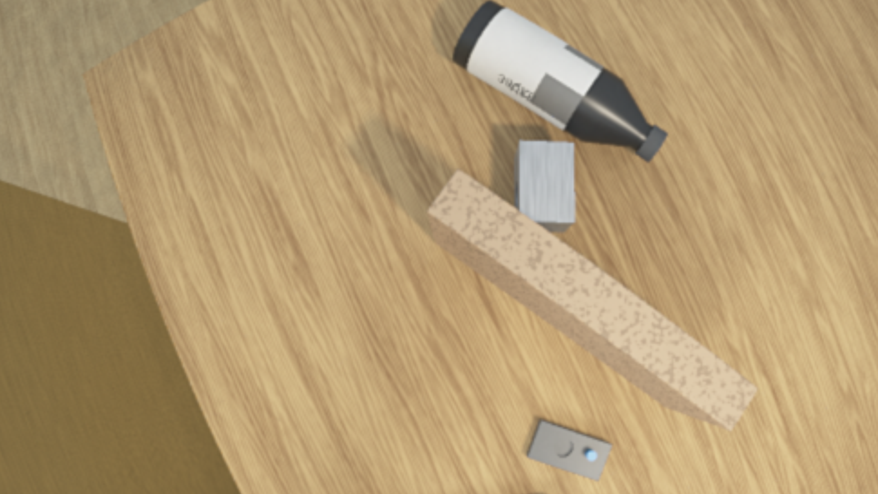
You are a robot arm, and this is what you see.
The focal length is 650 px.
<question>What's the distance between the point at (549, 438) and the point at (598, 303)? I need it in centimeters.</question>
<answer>17</answer>
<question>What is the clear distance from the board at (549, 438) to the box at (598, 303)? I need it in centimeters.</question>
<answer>5</answer>
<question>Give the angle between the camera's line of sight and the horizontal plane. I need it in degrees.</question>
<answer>82</answer>
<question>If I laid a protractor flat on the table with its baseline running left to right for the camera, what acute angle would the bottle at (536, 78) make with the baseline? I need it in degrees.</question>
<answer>34</answer>
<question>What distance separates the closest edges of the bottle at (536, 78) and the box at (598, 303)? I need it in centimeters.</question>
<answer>10</answer>
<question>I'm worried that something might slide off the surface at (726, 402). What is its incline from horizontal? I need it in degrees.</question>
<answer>0</answer>
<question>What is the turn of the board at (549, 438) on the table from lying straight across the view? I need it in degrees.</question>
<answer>20</answer>
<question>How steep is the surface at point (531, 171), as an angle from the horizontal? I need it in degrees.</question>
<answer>0</answer>
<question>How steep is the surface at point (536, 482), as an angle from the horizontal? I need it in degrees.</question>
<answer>0</answer>
